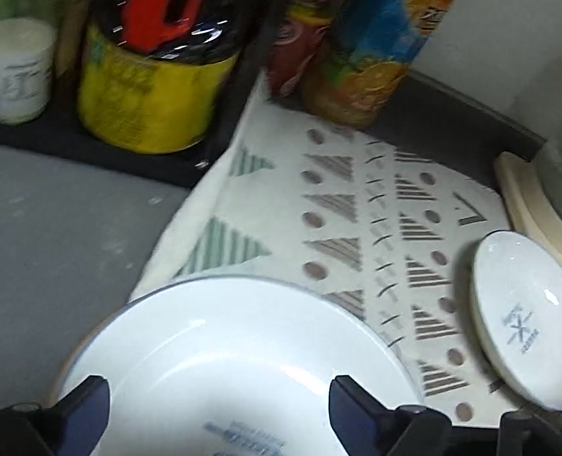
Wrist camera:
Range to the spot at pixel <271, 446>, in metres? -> 0.251m.
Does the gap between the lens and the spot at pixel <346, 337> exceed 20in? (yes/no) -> No.
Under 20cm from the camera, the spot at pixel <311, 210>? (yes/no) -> No.
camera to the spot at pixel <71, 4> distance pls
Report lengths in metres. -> 0.282m.
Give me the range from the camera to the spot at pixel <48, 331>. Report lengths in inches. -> 9.8in.
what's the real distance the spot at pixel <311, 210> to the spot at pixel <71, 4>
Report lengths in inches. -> 9.1in.
